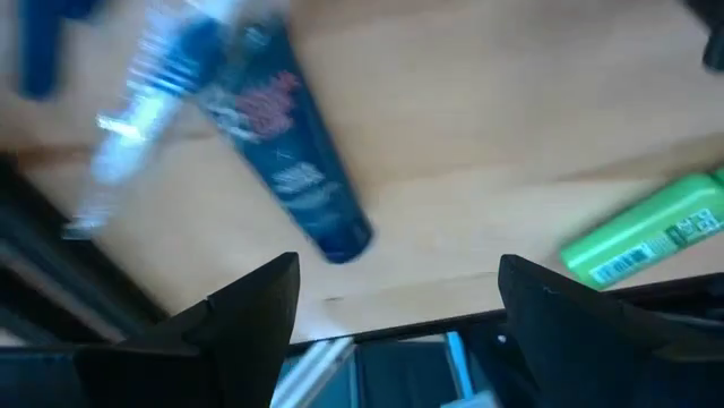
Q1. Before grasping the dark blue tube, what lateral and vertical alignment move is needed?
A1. Shift 1.7 inches to the left and 0.7 inches up.

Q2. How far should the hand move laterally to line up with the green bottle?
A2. Something like 5.6 inches to the right.

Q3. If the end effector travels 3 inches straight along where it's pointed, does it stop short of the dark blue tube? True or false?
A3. false

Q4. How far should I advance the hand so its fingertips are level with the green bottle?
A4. 3.2 inches more.

